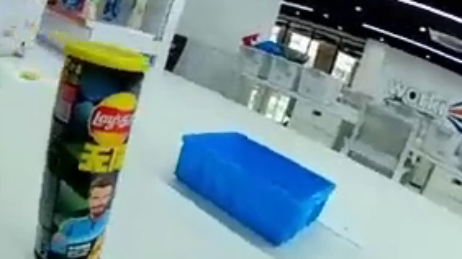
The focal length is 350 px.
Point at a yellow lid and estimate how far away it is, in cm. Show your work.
Pixel: (108, 54)
Edge pixels: (65, 44), (147, 65)
Span in pixels = sqrt((147 - 65)**2 + (65 - 44)**2) = 85 px
Actual span ~ 6.2 cm
Distance from the camera = focal length * actual span / span in pixels = 350 * 6.2 / 85 = 25.5 cm
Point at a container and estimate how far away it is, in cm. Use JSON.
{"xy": [254, 184], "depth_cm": 47.2}
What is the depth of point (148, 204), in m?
0.468
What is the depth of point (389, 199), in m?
0.796
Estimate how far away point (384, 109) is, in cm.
214.8
